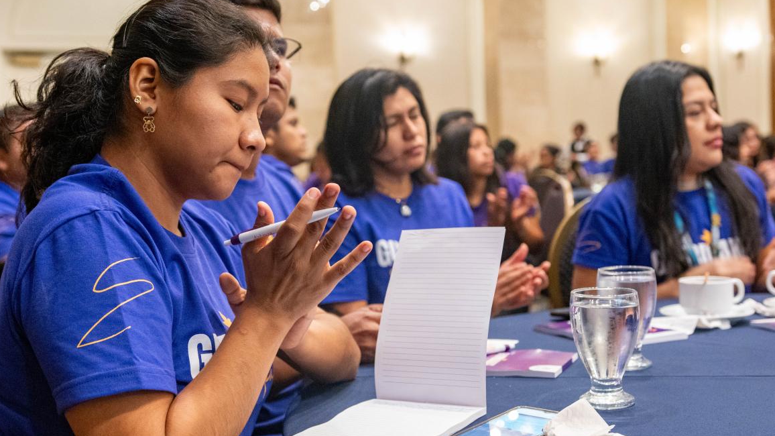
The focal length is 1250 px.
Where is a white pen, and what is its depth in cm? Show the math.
Position in the image: (275, 228)
Endpoints: (224, 243), (338, 209)
Apparent span = sqrt((338 - 224)^2 + (243 - 209)^2) = 119 px
True span ≈ 12.4 cm
Depth = focal length * true span / apparent span = 1250 * 12.4 / 119 = 130.3 cm
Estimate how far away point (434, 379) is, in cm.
147.5
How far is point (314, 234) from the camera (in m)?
1.297
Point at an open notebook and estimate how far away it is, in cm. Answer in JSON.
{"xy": [420, 351], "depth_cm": 149.9}
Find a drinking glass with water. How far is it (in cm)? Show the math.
Position in the image: (605, 341)
Endpoints: (603, 288), (609, 408)
Apparent span = sqrt((609 - 603)^2 + (408 - 288)^2) = 120 px
True span ≈ 13.6 cm
Depth = focal length * true span / apparent span = 1250 * 13.6 / 120 = 141.7 cm
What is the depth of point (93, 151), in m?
1.428
